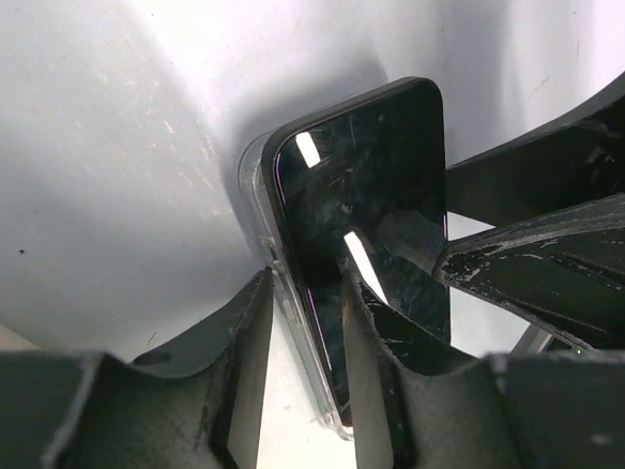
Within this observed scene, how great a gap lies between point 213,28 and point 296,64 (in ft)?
0.100

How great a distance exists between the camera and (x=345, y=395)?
7.15 inches

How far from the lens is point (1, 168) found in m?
0.096

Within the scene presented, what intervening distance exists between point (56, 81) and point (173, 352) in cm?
7.1

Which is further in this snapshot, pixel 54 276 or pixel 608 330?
pixel 608 330

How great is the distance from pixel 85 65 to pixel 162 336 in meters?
0.081

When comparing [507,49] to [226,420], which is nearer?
[226,420]

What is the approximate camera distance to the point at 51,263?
0.108 meters

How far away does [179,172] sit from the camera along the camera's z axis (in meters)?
0.123

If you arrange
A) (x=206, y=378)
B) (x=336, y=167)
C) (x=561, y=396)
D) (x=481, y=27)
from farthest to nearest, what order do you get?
(x=481, y=27), (x=336, y=167), (x=206, y=378), (x=561, y=396)

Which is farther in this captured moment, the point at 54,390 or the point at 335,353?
the point at 335,353

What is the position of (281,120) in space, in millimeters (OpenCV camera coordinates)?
(-10, -38, 140)

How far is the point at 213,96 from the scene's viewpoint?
12.3 centimetres

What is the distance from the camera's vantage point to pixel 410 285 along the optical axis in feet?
0.584

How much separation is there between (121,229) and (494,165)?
0.153m

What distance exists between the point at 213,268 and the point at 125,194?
0.037 metres

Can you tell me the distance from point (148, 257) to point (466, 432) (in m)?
0.105

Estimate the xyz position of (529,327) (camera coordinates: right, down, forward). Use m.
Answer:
(0.169, 0.072, 0.326)

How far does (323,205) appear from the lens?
13.6 centimetres

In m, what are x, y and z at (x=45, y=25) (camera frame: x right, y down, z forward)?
(-0.061, -0.048, 0.094)

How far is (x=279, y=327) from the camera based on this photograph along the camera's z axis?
16.3cm

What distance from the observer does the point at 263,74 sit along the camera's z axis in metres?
0.131

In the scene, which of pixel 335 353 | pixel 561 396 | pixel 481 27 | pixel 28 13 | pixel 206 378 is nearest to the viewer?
pixel 561 396
